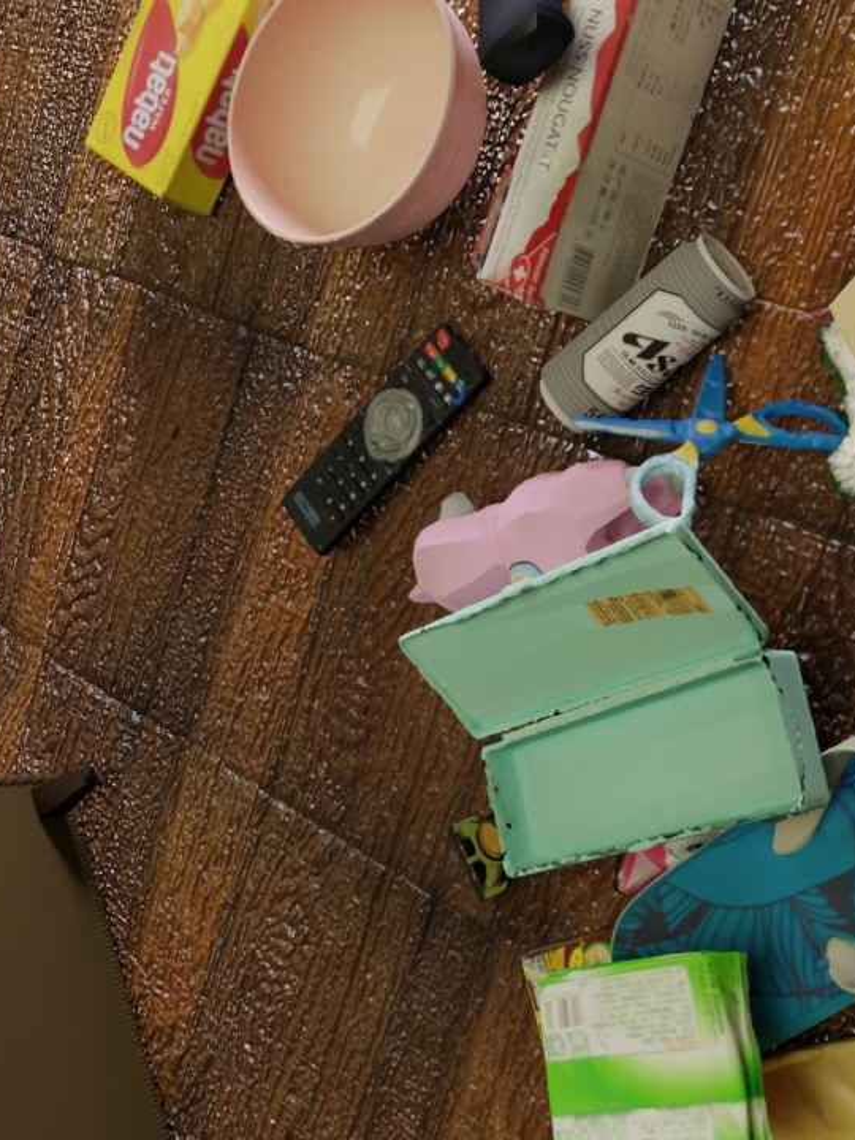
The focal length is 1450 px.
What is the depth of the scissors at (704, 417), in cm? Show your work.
Edge pixels: (576, 429), (826, 406)
Physical span across the line of sight ≈ 11.2 cm
Span in the image = √((826 − 576)² + (429 − 406)²) = 251 px
Depth = focal length × physical span ÷ span in the image = 1450 × 11.2 ÷ 251 = 64.7 cm
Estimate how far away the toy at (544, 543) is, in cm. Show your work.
Edge pixels: (410, 599), (677, 479)
Physical span across the line of sight ≈ 14.2 cm
Span in the image = √((677 − 410)² + (599 − 479)²) = 293 px
Depth = focal length × physical span ÷ span in the image = 1450 × 14.2 ÷ 293 = 70.3 cm
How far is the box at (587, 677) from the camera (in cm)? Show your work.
Edge pixels: (486, 786), (796, 658)
Physical span across the line of sight ≈ 14.7 cm
Span in the image = √((796 − 486)² + (786 − 658)²) = 335 px
Depth = focal length × physical span ÷ span in the image = 1450 × 14.7 ÷ 335 = 63.6 cm
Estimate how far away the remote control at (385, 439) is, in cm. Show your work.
Edge pixels: (468, 347), (299, 529)
Physical span across the line of sight ≈ 13.6 cm
Span in the image = √((468 − 299)² + (529 − 347)²) = 248 px
Depth = focal length × physical span ÷ span in the image = 1450 × 13.6 ÷ 248 = 79.5 cm
